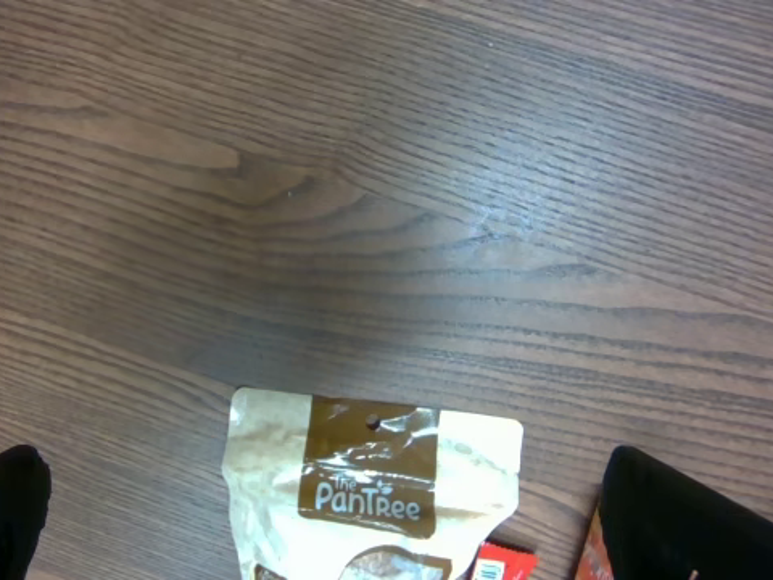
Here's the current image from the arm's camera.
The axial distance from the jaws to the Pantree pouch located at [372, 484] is 0.13 m.
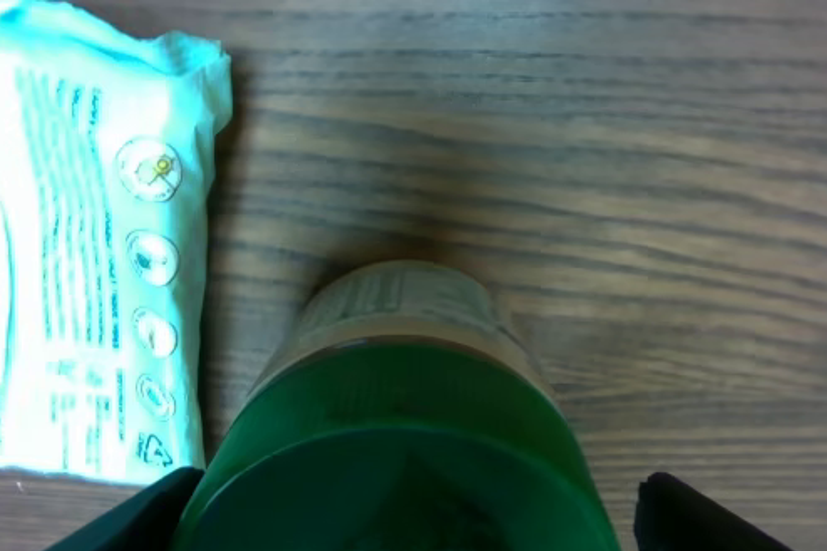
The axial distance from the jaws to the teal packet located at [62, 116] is 0.04 m.
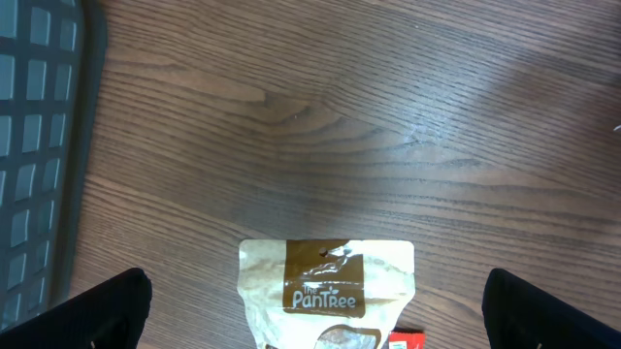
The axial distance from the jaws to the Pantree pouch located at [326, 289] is 0.13 m.
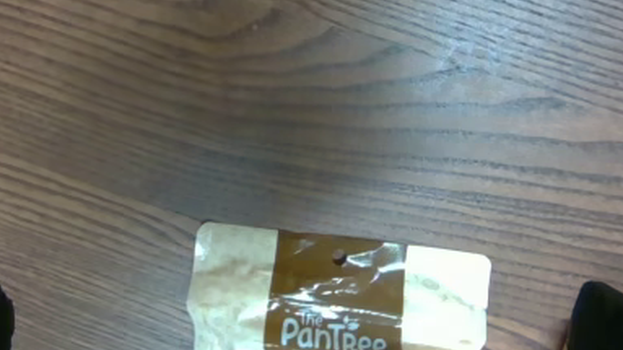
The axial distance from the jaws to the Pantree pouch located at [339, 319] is 0.13 m.
